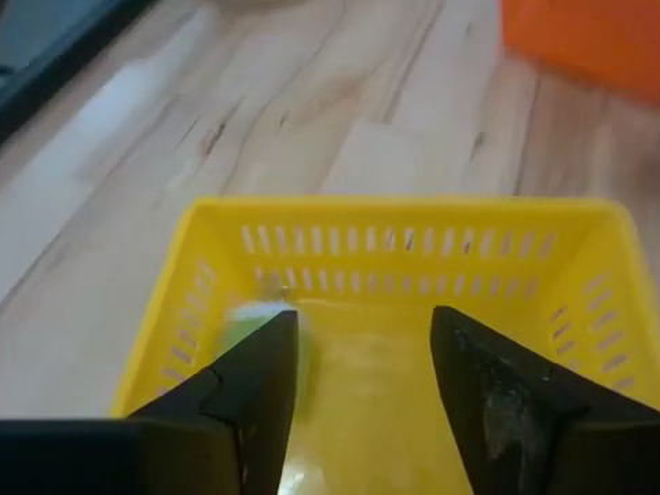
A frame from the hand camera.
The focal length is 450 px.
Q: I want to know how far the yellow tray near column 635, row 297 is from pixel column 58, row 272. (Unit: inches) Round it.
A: 10 inches
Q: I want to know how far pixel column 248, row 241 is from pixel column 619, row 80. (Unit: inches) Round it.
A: 9 inches
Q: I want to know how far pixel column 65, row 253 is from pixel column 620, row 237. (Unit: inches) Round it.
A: 10 inches
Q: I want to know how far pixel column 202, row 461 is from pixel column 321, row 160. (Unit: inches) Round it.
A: 9 inches
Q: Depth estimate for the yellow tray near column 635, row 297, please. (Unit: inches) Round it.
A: 5 inches
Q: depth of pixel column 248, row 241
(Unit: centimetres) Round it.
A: 18 centimetres
